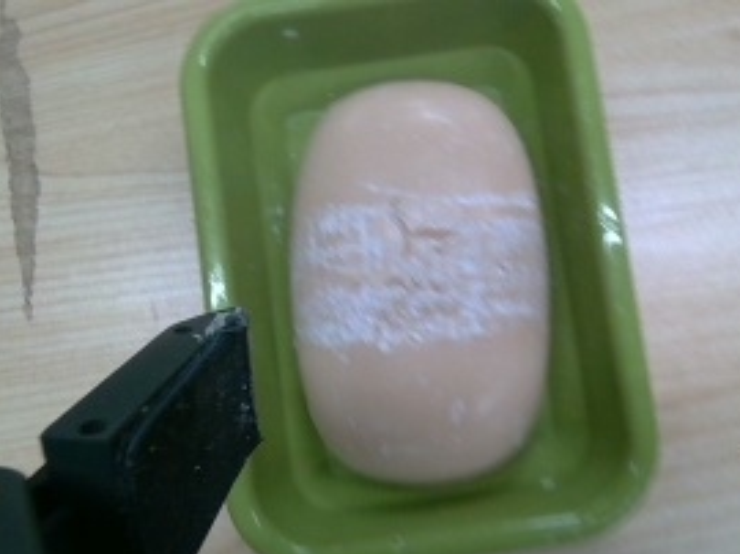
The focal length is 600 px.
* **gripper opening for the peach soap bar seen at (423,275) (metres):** 0.06
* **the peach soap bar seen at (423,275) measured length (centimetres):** 9
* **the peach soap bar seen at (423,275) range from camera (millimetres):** 125
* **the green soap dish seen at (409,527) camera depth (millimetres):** 129
